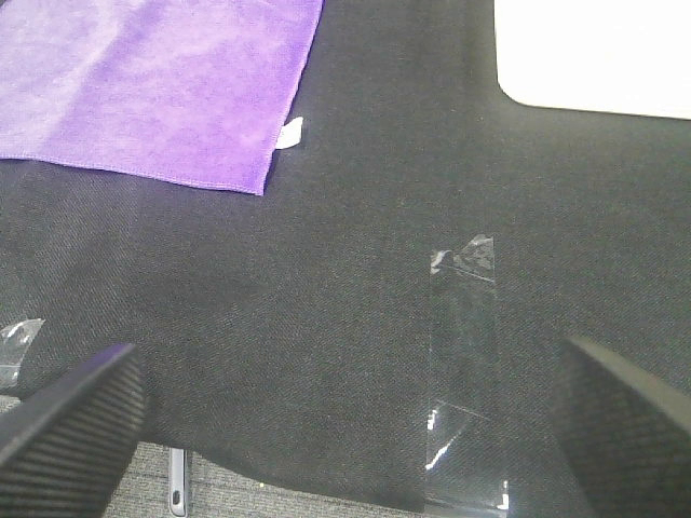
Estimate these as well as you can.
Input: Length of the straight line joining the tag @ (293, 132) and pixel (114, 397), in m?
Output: 0.388m.
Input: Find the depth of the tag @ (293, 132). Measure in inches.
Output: 18.6in.
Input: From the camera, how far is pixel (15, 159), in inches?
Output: 17.8in.
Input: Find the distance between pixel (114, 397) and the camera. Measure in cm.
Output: 10.6cm.
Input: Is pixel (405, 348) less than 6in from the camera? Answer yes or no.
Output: No.
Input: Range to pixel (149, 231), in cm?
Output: 41.4cm.
